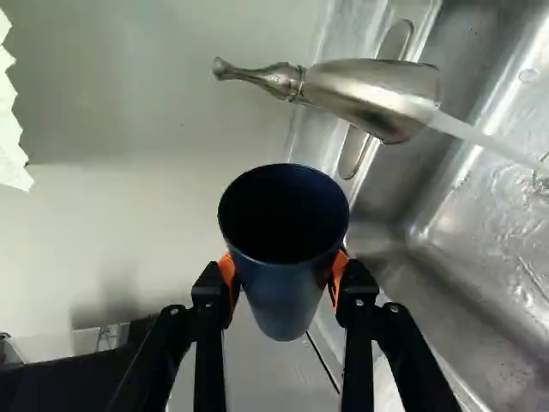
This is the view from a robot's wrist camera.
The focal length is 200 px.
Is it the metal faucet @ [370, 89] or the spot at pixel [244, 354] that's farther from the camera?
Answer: the spot at pixel [244, 354]
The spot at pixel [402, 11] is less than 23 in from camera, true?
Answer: yes
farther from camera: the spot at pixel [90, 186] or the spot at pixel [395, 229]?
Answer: the spot at pixel [395, 229]
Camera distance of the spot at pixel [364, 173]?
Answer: 14.9 in
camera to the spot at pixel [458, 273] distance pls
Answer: 15.7 in
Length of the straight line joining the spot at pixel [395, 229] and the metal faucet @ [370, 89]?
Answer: 15.8 in
